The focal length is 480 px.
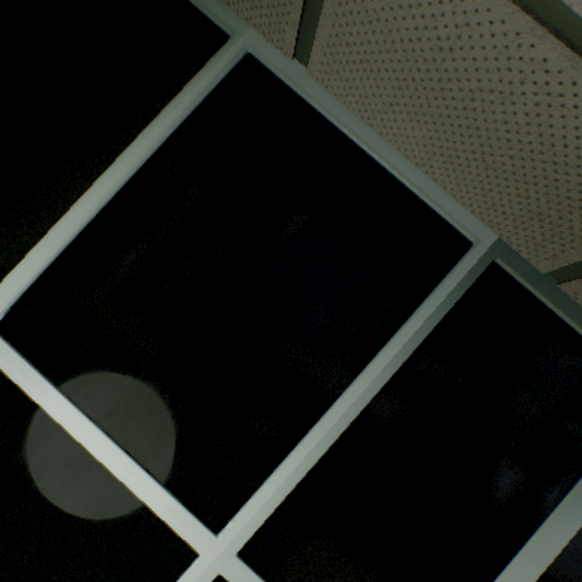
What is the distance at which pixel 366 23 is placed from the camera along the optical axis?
1297mm

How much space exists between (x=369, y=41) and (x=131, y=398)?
1.16 m

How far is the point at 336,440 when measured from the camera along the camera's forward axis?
1432 millimetres

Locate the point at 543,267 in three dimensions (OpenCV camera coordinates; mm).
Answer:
(726, -50, 1557)

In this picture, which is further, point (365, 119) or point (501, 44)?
point (365, 119)

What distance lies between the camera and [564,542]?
56.6 inches

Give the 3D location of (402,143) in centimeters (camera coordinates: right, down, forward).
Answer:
(31, -42, 155)

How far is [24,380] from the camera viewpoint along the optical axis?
1.31 m

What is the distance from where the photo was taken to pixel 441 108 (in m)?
1.35

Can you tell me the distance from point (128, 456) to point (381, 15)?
1.31 m

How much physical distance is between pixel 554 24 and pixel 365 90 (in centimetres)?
54

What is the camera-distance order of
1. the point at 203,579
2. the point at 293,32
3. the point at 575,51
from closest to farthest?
the point at 575,51 → the point at 203,579 → the point at 293,32

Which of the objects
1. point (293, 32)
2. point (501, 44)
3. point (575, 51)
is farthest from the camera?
point (293, 32)

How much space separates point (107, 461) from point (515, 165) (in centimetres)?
135

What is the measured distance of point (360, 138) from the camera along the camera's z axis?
1.59m

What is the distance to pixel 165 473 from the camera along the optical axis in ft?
4.41

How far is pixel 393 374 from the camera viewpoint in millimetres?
1494

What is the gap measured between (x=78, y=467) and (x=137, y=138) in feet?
3.35

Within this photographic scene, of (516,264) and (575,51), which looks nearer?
(575,51)

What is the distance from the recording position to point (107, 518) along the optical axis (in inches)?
51.0

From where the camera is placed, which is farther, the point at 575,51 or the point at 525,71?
the point at 525,71

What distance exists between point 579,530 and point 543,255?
2.68 ft

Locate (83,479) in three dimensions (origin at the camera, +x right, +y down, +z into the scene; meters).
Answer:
(-0.63, 0.57, 1.31)
